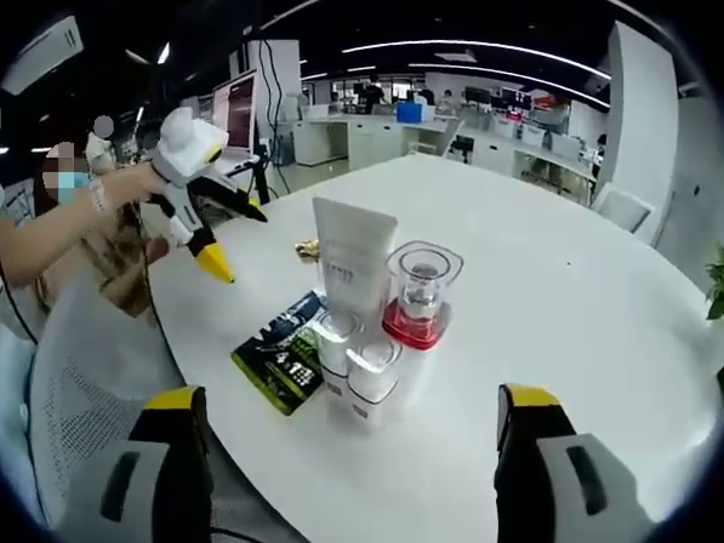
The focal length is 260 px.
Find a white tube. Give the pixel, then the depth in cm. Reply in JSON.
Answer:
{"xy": [352, 264], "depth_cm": 15.7}

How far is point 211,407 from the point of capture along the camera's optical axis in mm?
211

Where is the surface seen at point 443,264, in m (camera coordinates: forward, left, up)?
(0.133, -0.044, 0.004)

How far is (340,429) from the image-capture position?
0.671 ft

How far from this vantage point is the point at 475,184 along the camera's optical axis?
75.3cm

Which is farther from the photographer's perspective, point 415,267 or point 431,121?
point 431,121

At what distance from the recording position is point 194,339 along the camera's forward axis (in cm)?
28.5

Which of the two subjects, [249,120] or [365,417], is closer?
[365,417]

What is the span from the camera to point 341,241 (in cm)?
15.5

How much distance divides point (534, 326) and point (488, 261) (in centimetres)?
15.4

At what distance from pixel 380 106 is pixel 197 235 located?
4.224m

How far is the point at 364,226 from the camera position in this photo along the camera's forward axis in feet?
0.461

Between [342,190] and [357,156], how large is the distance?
251.8 cm

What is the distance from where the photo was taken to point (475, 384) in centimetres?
23.5

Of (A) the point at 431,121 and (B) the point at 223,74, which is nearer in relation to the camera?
(A) the point at 431,121

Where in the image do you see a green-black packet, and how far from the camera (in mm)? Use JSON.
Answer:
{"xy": [284, 349], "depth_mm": 277}

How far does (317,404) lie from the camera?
8.88 inches

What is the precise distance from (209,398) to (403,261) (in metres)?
0.253

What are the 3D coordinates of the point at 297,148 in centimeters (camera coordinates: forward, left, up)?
(343.5, 94.4, 184.9)
